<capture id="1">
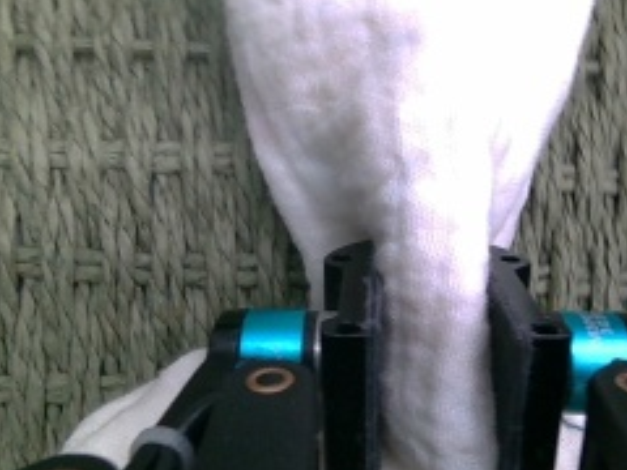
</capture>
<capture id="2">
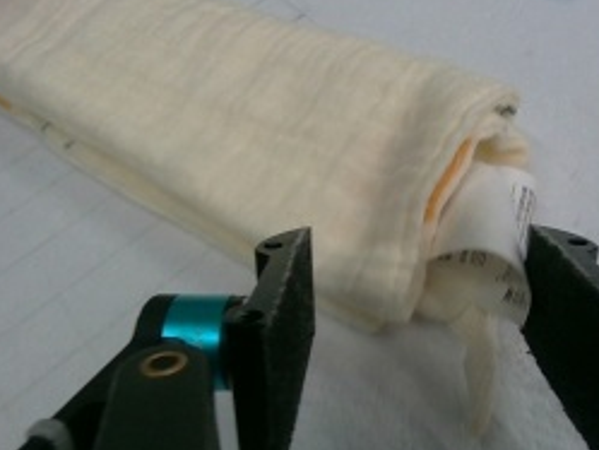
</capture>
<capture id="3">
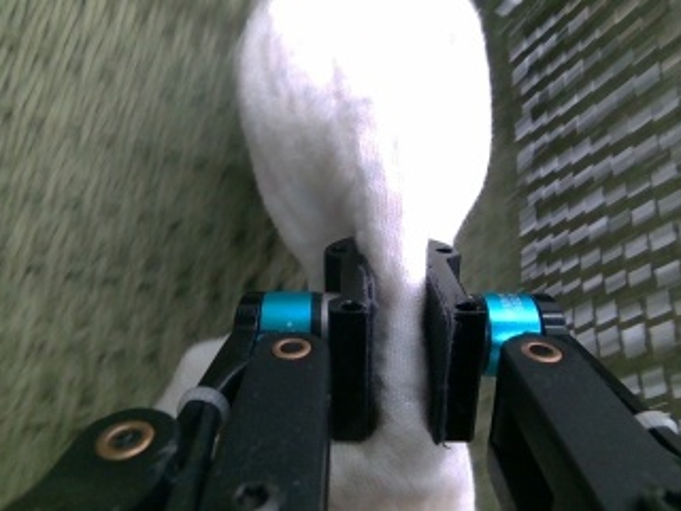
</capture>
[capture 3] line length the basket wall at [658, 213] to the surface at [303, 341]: 162 mm
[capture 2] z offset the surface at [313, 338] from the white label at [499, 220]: 40 mm
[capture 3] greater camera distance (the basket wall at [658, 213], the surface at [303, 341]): the basket wall at [658, 213]
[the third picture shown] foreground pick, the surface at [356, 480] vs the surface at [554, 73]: the surface at [356, 480]
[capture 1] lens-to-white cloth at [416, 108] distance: 102 mm
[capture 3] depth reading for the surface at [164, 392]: 141 mm
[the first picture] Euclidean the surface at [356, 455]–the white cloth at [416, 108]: 60 mm
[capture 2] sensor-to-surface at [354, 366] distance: 125 mm
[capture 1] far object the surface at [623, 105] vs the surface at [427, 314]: the surface at [623, 105]
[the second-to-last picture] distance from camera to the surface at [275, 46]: 158 mm
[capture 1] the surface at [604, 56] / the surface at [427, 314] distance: 79 mm
